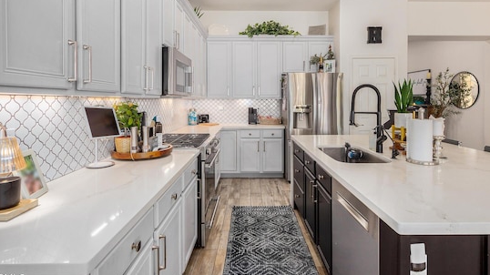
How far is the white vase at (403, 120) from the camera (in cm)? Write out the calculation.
Edges: (394, 117), (413, 117)
True size ~ 15.2 cm
Size in pixels = 413 - 394 = 19 px
Focal length ~ 270 px
Depth = focal length * true size / size in pixels = 270 * 15.2 / 19 = 216.0 cm
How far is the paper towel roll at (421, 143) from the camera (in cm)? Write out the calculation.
Edges: (419, 118), (419, 162)
True size ~ 28.3 cm
Size in pixels = 162 - 118 = 44 px
Depth = focal length * true size / size in pixels = 270 * 28.3 / 44 = 173.7 cm
